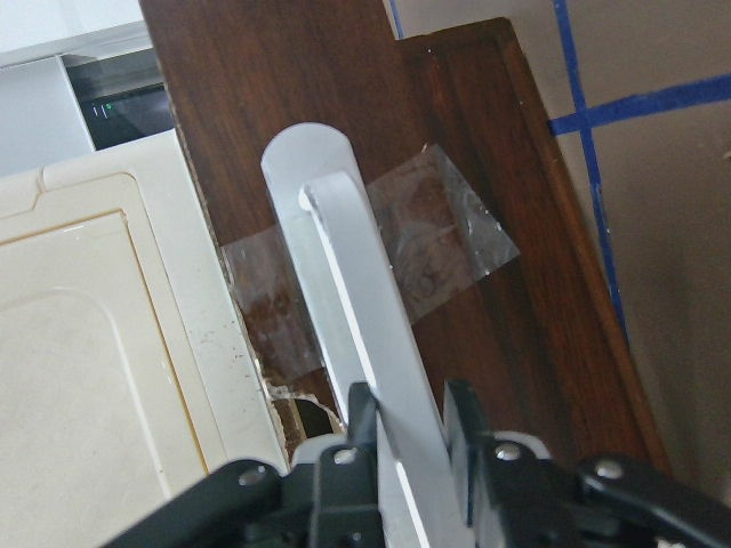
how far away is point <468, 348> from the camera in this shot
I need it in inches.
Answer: 7.3 in
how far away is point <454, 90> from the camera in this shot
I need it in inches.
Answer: 12.4 in
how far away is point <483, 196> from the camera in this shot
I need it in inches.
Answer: 12.2 in
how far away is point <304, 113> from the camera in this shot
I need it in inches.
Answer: 7.0 in
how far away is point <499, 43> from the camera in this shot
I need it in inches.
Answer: 12.6 in
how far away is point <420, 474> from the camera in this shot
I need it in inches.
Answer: 5.6 in
